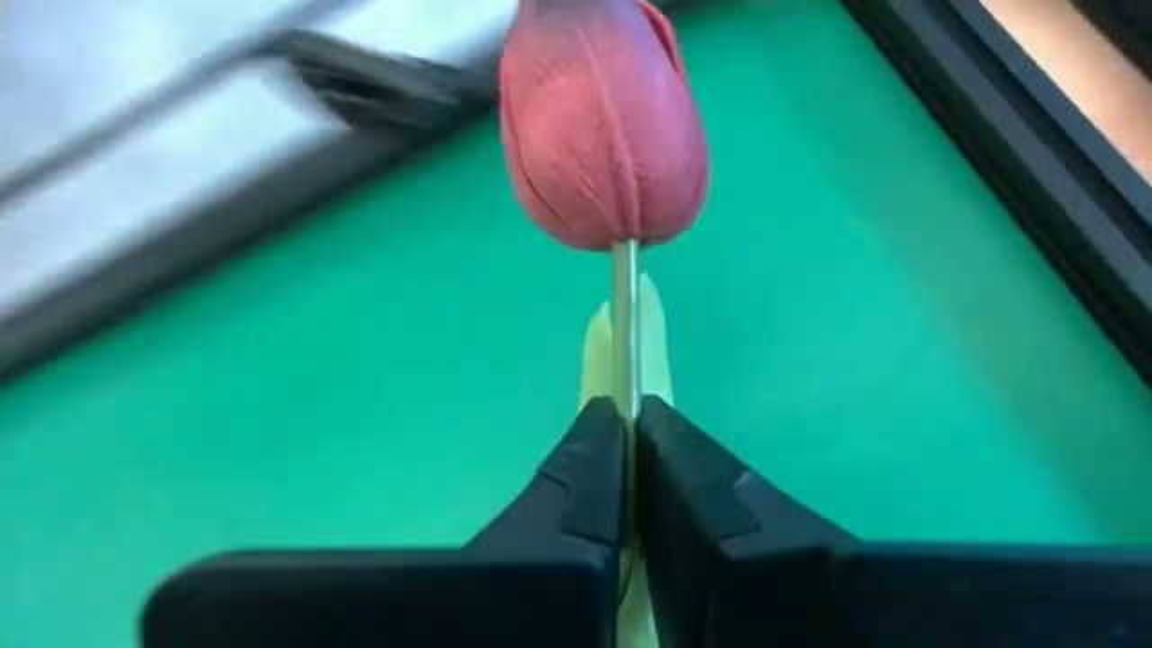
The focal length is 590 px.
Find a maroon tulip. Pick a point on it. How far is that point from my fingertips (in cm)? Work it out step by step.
Where the fingertips would meet: at (630, 419), depth ≈ 10.9 cm
Maroon tulip: at (605, 146), depth ≈ 9.4 cm
Forward = object depth - fingertip depth = 9.4 - 10.9 = -1.5 cm
Right of the fingertips ≈ -0.5 cm
Down from the fingertips ≈ -4.6 cm
Distance = √(forward² + right² + down²) = √((-1.5)² + (-0.5)² + (-4.6)²) = 4.9 cm
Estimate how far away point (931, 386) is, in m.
0.16
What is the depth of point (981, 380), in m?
0.15
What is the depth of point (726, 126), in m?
0.19
